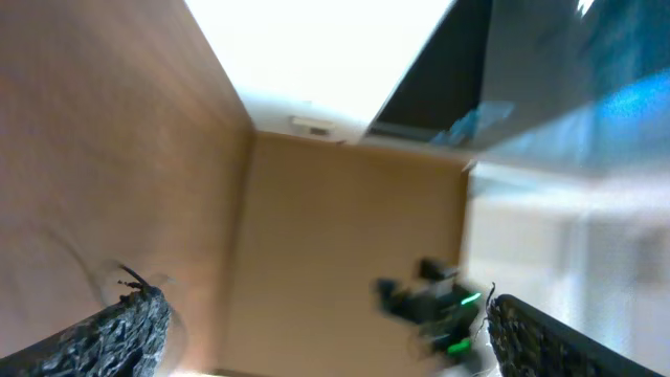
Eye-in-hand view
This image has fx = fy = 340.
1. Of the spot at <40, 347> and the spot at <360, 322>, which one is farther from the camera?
the spot at <360, 322>
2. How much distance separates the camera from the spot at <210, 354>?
105 cm
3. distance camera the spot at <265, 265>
116 cm
